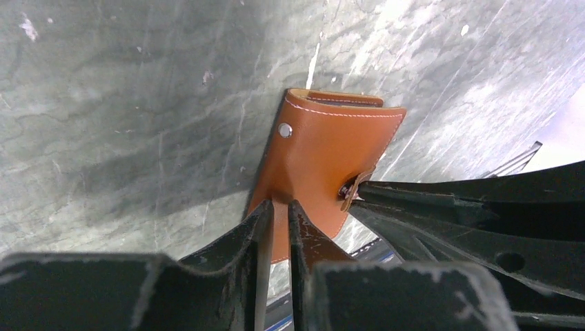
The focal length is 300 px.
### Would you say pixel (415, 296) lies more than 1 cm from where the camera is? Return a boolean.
true

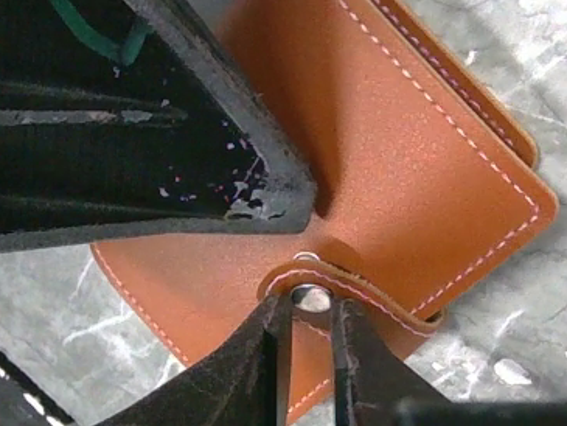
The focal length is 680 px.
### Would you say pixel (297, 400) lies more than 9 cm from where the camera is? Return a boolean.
true

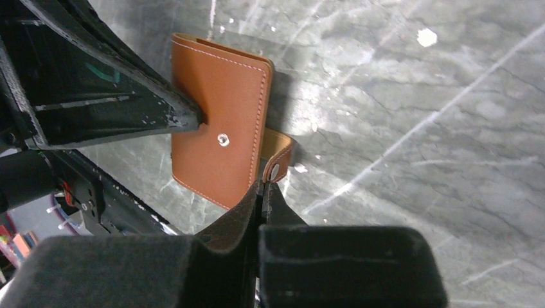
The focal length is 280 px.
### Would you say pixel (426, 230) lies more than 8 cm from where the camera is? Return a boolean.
true

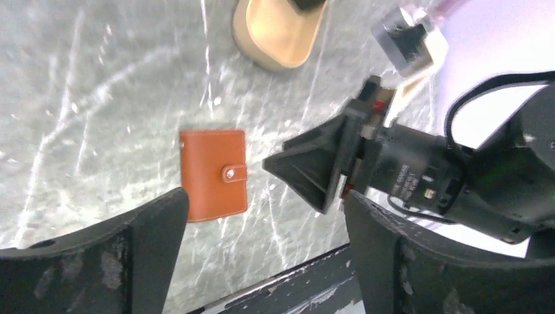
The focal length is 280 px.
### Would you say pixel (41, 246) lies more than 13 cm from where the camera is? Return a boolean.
false

